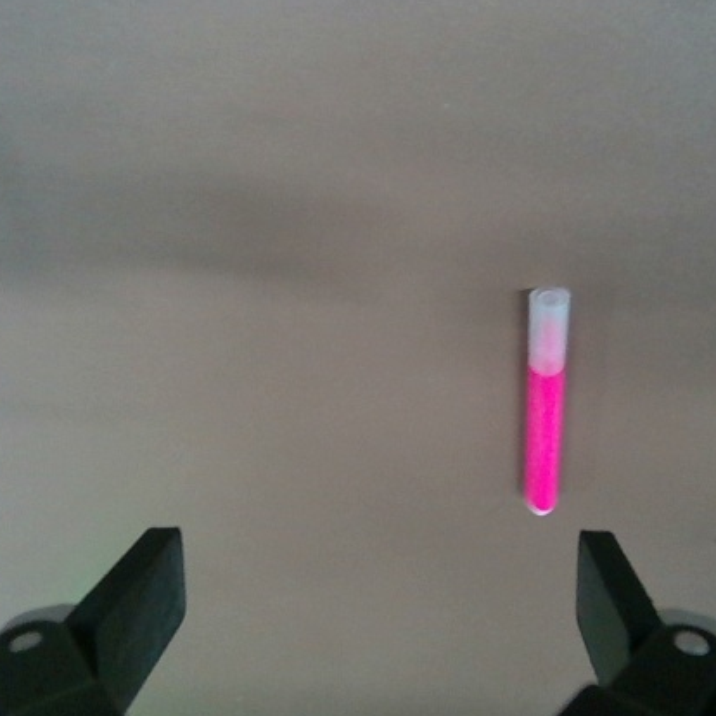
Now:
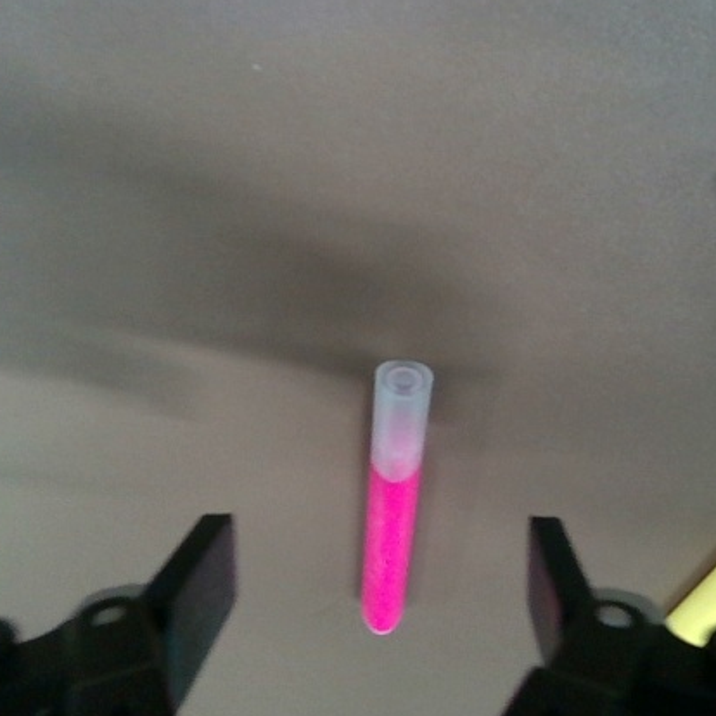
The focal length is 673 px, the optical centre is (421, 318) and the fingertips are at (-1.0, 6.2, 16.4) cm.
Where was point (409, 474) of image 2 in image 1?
[558, 370]
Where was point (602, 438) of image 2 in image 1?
[693, 325]
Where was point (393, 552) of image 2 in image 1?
[549, 437]
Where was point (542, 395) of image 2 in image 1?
[645, 297]
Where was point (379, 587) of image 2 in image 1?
[539, 471]
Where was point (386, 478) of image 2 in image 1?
[541, 375]
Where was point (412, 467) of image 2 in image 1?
[560, 364]
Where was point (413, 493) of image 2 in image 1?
[561, 385]
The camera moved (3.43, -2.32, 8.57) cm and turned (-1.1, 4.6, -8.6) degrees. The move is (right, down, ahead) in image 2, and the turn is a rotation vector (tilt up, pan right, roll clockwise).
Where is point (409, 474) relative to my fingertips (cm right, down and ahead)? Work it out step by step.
In image 1: (558, 370)
Lens distortion: small
Corrected for the turn = (558, 370) rotated by (1.1, -4.6, 8.6) degrees = (494, 372)
Parallax in y = 372 - 474 = -102 px
Pixels from centre = 372 - 318 = 54 px
Depth = (focal length * move down - pixels from centre * move ahead) / parallax = (673 * (-2.32) - 54 * 8.57) / (-102) = (-1561.36 - 462.78) / (-102) = -2024.14 / (-102) = 19.8 cm
Right of the camera = (x - centre x) * depth / focal length = (409 - 421) * 19.8 / 673 = -0.4 cm
Down from the camera = (y - centre y) * depth / focal length = (474 - 318) * 19.8 / 673 = 4.6 cm
Offset = (right, down, depth) - fingertips = (-0.4, 4.6, 19.8) - (-1.0, 6.2, 16.4) = (0.6, -1.6, 3.4) cm
Is that point where the fingertips would close? no
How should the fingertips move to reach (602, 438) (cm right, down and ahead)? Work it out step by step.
In image 1: (693, 325)
Lens distortion: small
Corrected for the turn = (693, 325) rotated by (1.1, -4.6, 8.6) degrees = (629, 348)
Parallax in y = 348 - 438 = -90 px
Pixels from centre = 348 - 318 = 30 px
Depth = (focal length * move down - pixels from centre * move ahead) / parallax = (673 * (-2.32) - 30 * 8.57) / (-90) = (-1561.36 - 257.1) / (-90) = -1818.46 / (-90) = 20.2 cm
Right of the camera = (x - centre x) * depth / focal length = (602 - 421) * 20.2 / 673 = 5.4 cm
Down from the camera = (y - centre y) * depth / focal length = (438 - 318) * 20.2 / 673 = 3.6 cm
Offset = (right, down, depth) - fingertips = (5.4, 3.6, 20.2) - (-1.0, 6.2, 16.4) = (6.4, -2.6, 3.8) cm
Is that point where the fingertips would close? no
